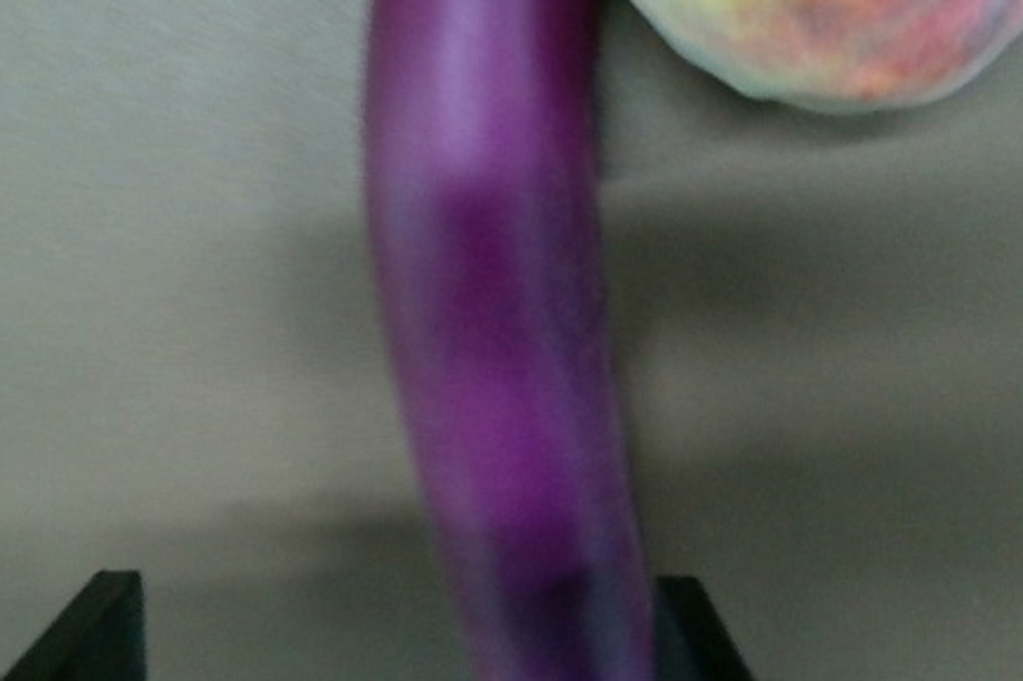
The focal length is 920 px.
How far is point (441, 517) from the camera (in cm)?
16.5
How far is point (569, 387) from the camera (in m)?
0.16
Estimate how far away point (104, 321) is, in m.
0.19
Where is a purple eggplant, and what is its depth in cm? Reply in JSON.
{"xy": [484, 12], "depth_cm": 14.5}
